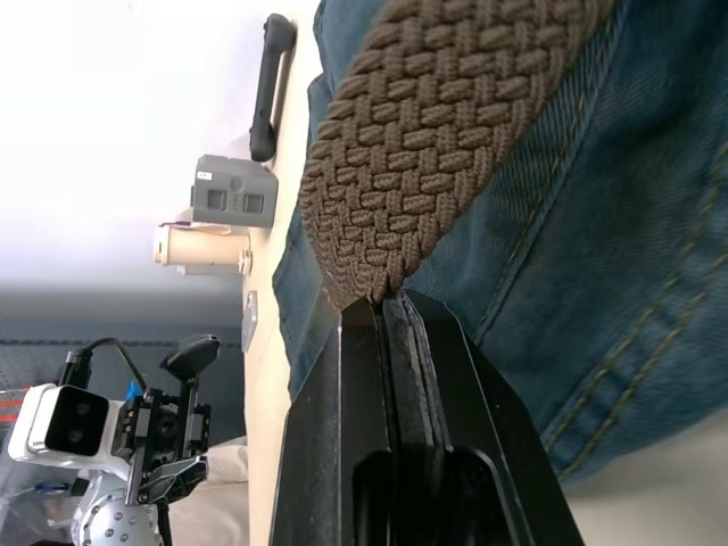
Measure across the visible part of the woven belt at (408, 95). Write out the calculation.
Actual span ≈ 3.1 cm
Endpoints: (356, 58), (501, 162)
Apparent span = √((501 − 356)² + (162 − 58)²) = 178 px
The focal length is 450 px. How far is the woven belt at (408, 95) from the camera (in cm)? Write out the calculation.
Depth = focal length × actual span ÷ apparent span = 450 × 3.1 ÷ 178 = 7.8 cm
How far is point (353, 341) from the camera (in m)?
0.069
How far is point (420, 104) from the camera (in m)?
0.072
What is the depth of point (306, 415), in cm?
6.4
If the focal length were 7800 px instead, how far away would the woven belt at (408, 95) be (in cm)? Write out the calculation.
Depth = focal length × actual span ÷ apparent span = 7800 × 3.1 ÷ 178 = 135.8 cm
